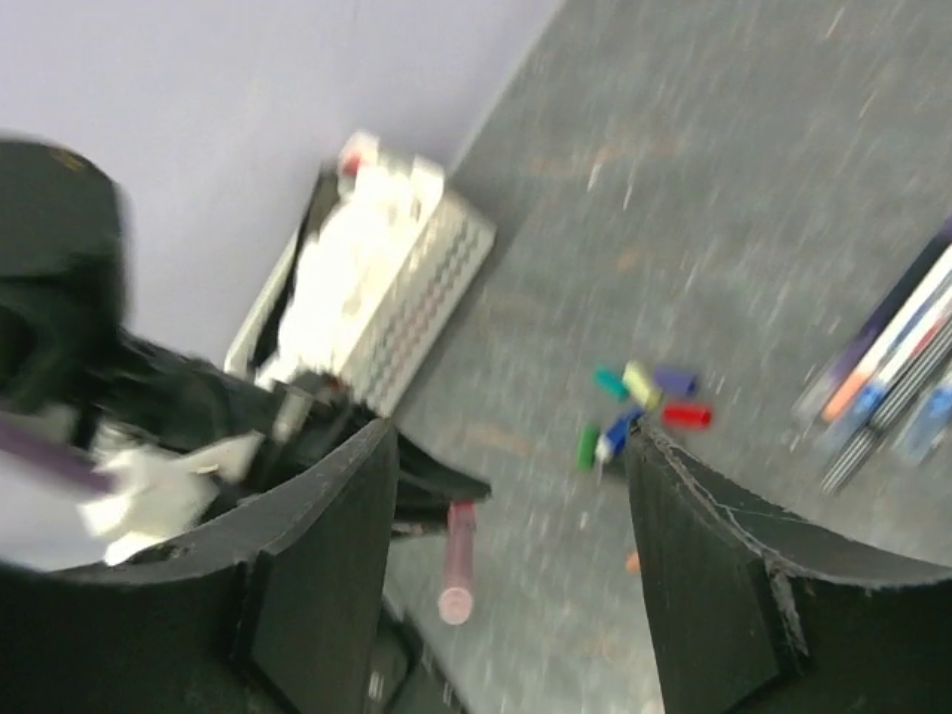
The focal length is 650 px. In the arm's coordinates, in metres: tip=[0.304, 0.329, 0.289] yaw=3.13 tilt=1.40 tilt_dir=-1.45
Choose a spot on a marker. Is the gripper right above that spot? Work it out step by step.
Marker: pixel (936, 412)
Where the gripper would land: (826, 571)
Error right in the image ≈ 0.071 m
Error up in the image ≈ 0.072 m
Image right, in the arm's axes = (cos(yaw), sin(yaw)) = (cos(3.13), sin(3.13)) = (-1.000, 0.012)
Image up, in the arm's axes = (-sin(yaw), cos(yaw)) = (-0.012, -1.000)
Move = error right × image right + error up × image up = 0.071 × (-1.000, 0.012) + 0.072 × (-0.012, -1.000) = (-0.072, -0.071) m
Target = tip + move = (0.304, 0.329) + (-0.072, -0.071) = (0.232, 0.258) m
Length of the move = √((-0.072)² + (-0.071)²) = 0.101 m
Lined up (within 0.02 m)? 0.101 ≥ 0.02, so no
